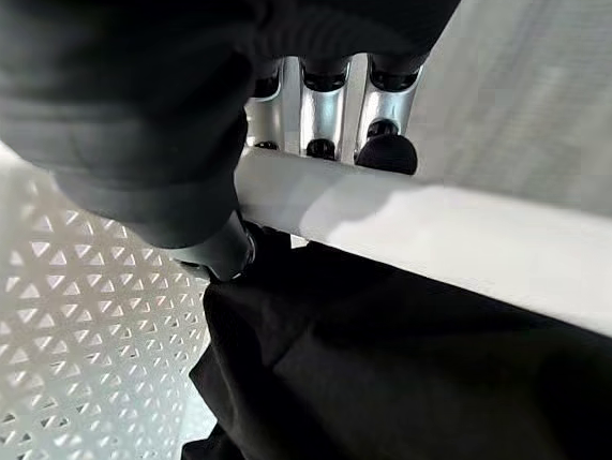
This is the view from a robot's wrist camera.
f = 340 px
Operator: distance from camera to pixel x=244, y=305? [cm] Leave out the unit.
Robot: 10.6
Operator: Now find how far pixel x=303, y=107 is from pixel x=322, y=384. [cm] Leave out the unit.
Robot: 9.3
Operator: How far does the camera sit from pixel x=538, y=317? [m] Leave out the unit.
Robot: 0.088
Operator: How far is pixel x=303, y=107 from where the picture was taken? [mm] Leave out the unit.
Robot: 124
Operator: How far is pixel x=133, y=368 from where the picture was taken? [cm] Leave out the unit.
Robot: 16.6
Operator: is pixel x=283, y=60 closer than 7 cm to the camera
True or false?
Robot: False.
